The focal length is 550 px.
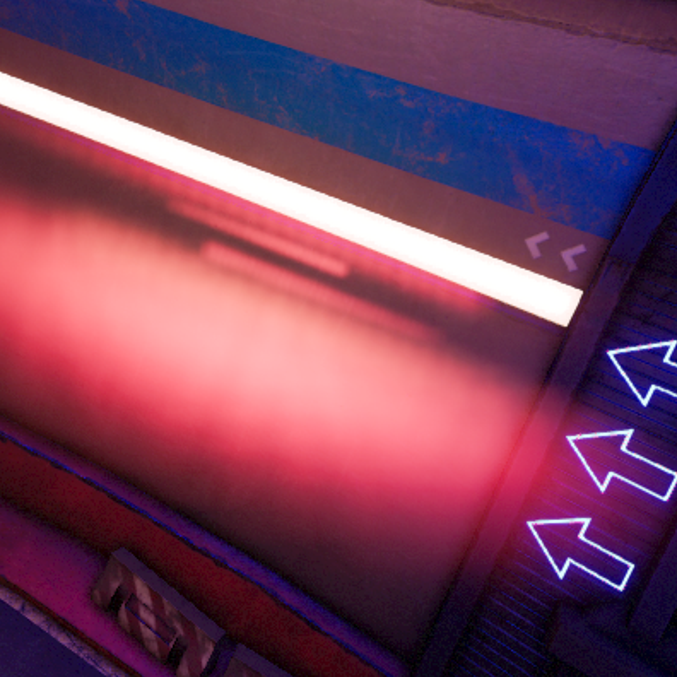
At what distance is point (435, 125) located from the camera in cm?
822

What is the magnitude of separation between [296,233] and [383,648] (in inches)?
298

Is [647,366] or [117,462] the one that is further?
[117,462]

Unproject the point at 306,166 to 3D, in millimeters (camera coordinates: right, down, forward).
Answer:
(-585, -3102, 9445)

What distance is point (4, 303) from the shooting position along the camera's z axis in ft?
37.3

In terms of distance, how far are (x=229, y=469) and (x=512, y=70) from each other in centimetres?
859

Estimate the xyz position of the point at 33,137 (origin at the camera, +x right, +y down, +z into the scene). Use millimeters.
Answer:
(-6459, -4238, 10508)

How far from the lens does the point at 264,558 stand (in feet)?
37.0

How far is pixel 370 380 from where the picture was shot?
1024cm

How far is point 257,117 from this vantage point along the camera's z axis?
9.27 m

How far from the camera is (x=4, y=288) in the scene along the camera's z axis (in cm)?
1131

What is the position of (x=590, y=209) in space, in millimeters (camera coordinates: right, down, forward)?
(3592, -1913, 8087)

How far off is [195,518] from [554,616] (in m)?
6.54

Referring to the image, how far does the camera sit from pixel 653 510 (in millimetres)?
8563

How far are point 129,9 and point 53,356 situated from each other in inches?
284

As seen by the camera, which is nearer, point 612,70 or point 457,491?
point 612,70

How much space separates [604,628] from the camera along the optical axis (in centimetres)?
863

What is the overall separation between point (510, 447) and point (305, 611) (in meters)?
4.74

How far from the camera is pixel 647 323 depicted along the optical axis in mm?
8327

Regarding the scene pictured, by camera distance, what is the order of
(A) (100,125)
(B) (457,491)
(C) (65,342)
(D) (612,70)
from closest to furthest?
(D) (612,70), (B) (457,491), (A) (100,125), (C) (65,342)

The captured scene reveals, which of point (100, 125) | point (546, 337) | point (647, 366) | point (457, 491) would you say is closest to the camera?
point (647, 366)

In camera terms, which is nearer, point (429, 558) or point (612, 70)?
point (612, 70)

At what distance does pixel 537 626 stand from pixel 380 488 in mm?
2984
